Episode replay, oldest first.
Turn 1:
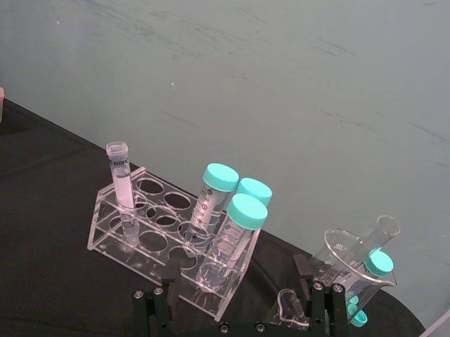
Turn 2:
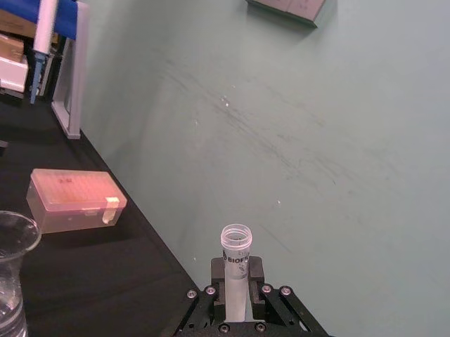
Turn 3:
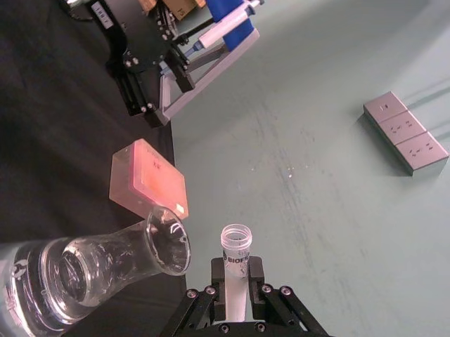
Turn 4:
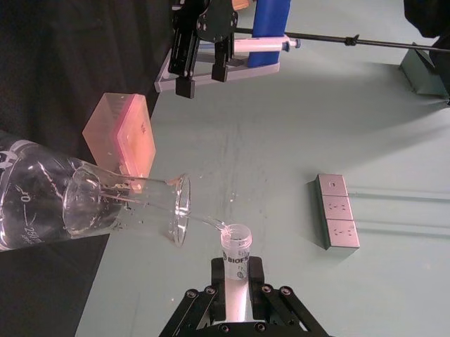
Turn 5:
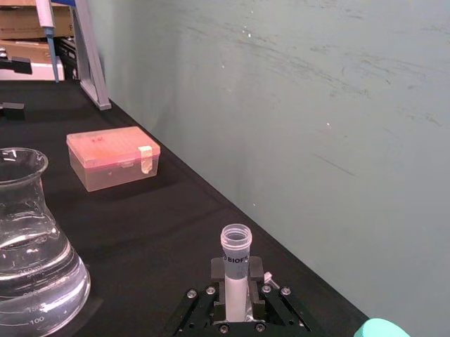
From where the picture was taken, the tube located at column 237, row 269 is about 14.8 centimeters away.
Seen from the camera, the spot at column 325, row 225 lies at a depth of 74.6 centimeters.
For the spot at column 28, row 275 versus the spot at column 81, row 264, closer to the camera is the spot at column 28, row 275.
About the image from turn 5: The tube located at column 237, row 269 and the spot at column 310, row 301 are 21.4 centimeters apart.
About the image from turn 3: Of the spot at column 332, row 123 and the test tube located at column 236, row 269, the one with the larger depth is the spot at column 332, row 123.
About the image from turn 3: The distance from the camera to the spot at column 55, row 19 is 40.7 centimeters.
